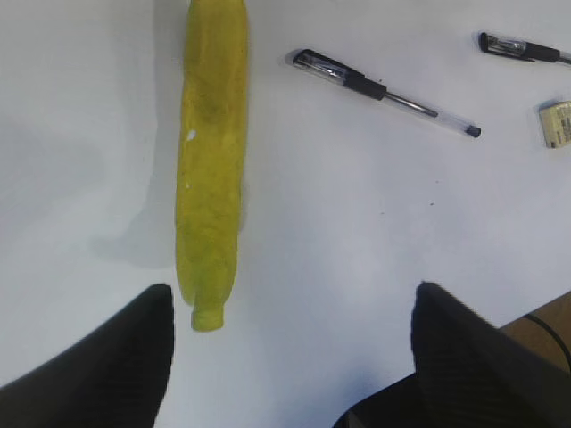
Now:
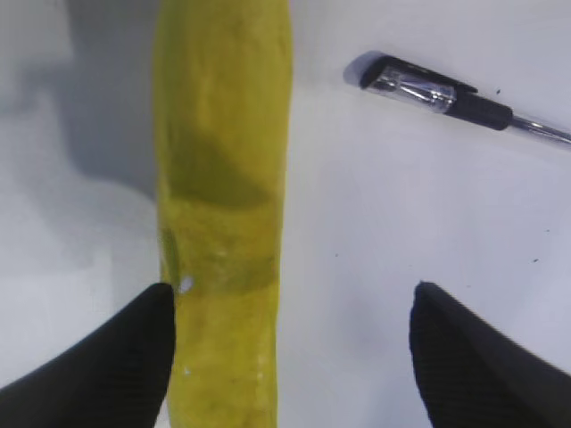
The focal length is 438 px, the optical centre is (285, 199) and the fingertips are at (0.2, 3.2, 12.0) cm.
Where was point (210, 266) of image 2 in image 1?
[204, 124]
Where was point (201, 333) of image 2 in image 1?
[197, 163]
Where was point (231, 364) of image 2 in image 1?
[212, 184]
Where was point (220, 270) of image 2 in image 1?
[210, 126]
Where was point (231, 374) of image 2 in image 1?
[212, 190]
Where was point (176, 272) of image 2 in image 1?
[186, 126]
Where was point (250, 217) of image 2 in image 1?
[227, 91]
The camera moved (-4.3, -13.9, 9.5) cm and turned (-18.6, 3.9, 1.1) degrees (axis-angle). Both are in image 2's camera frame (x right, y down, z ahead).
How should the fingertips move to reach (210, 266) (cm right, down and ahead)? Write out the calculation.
Match in image 1: (204, 124)
Lens distortion: small
With the camera's turn undone = (204, 124) rotated by (18.6, -3.9, -1.1) degrees = (158, -38)
Shift in y = -38 - 266 = -304 px
Pixels from centre = -38 - 199 = -237 px
Depth = (focal length · move down - pixels from centre · move ahead) / shift = (438 · (-13.9) - (-237) · 9.5) / (-304) = (-6088.2 - (-2251.5)) / (-304) = -3836.7 / (-304) = 12.6 cm
Right of the camera = (x - centre x) · depth / focal length = (210 - 285) · 12.6 / 438 = -2.2 cm
Down from the camera = (y - centre y) · depth / focal length = (266 - 199) · 12.6 / 438 = 1.9 cm
Offset = (right, down, depth) - fingertips = (-2.2, 1.9, 12.6) - (0.2, 3.2, 12.0) = (-2.4, -1.3, 0.6) cm
Is that point where the fingertips would close? maybe
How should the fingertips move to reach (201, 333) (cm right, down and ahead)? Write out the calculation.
Match in image 1: (197, 163)
Lens distortion: small
With the camera's turn undone = (197, 163) rotated by (18.6, -3.9, -1.1) degrees = (154, 11)
Shift in y = 11 - 333 = -322 px
Pixels from centre = 11 - 199 = -188 px
Depth = (focal length · move down - pixels from centre · move ahead) / shift = (438 · (-13.9) - (-188) · 9.5) / (-322) = (-6088.2 - (-1786)) / (-322) = -4302.2 / (-322) = 13.4 cm
Right of the camera = (x - centre x) · depth / focal length = (201 - 285) · 13.4 / 438 = -2.6 cm
Down from the camera = (y - centre y) · depth / focal length = (333 - 199) · 13.4 / 438 = 4.1 cm
Offset = (right, down, depth) - fingertips = (-2.6, 4.1, 13.4) - (0.2, 3.2, 12.0) = (-2.8, 0.9, 1.4) cm
Is that point where the fingertips would close? maybe
